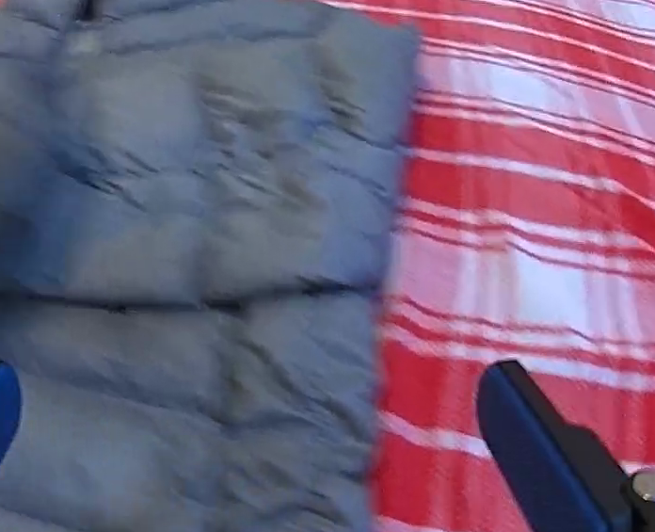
Q: Quick one: depth of the spot at 550,233 (cm)?
A: In camera coordinates, the spot at 550,233 has a depth of 29 cm.
Q: Work out how far the spot at 110,469 is from the camera's viewpoint. (Unit: cm)
A: The photo places the spot at 110,469 at a depth of 19 cm.
Q: When you look at this picture and think about how far things are from the camera, which would you say is nearer, the spot at 216,76 or the spot at 558,523?
A: Between the spot at 216,76 and the spot at 558,523, the one more in the foreground is the spot at 558,523.
Q: How far away does the spot at 450,8 sit from the point where this was shot (cm)?
A: The spot at 450,8 lies at roughly 44 cm from the camera.
Q: What is the direct line distance between the spot at 619,492 and the spot at 216,76 (cm)?
A: Measured point to point, the spot at 619,492 and the spot at 216,76 are 31 cm apart.
Q: I want to know how far the spot at 550,233 is from the spot at 558,523. (Unit: cm)
A: The spot at 550,233 and the spot at 558,523 sit about 24 cm from each other.
Q: I want to know how far the spot at 619,492 is from the camera. (Unit: cm)
A: The distance between the lens and the spot at 619,492 is 7 cm.
